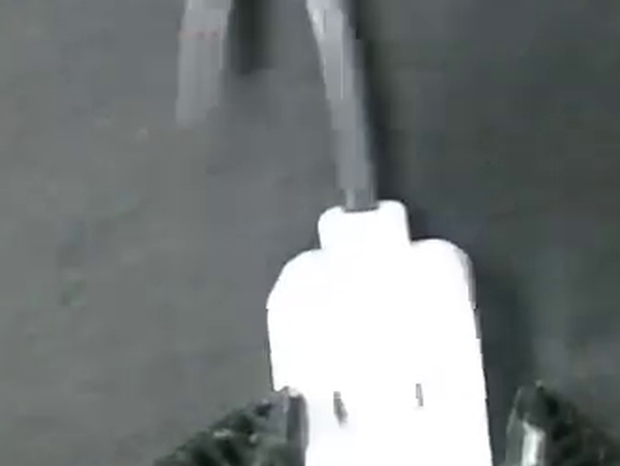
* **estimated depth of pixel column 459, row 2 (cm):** 12
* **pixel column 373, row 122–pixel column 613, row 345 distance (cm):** 5
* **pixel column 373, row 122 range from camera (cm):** 12
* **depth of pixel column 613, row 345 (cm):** 13
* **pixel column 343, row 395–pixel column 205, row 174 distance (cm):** 4
